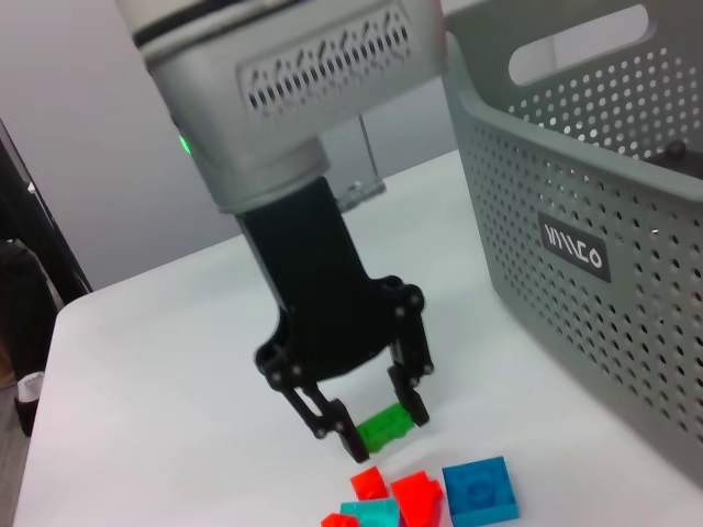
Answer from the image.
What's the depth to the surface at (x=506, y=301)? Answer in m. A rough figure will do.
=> about 0.44 metres
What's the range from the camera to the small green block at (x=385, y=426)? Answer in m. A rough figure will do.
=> about 0.36 metres
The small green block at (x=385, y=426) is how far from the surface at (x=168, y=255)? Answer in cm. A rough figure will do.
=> about 55 centimetres
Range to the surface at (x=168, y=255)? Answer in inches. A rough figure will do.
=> about 33 inches
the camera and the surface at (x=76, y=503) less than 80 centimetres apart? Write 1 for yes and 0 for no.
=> 1
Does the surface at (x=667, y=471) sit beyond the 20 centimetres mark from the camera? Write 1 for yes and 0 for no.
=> 1
